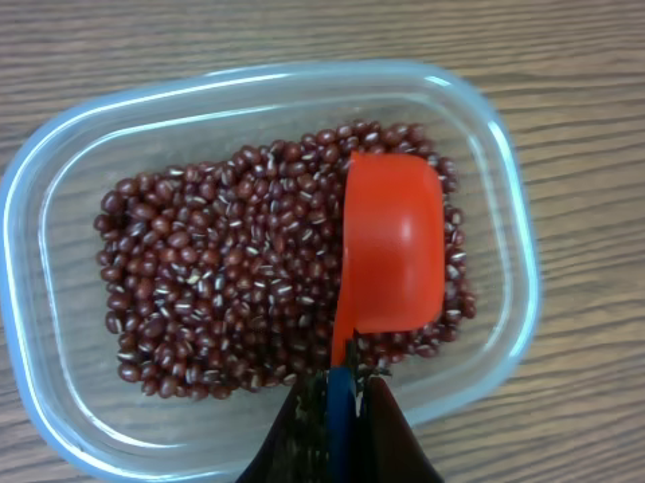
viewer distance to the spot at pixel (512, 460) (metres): 0.209
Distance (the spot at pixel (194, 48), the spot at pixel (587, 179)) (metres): 0.210
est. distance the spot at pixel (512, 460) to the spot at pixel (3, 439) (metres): 0.226
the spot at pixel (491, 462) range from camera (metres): 0.208
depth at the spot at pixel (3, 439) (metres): 0.187
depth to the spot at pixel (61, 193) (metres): 0.194
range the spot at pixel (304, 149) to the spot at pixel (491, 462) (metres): 0.174
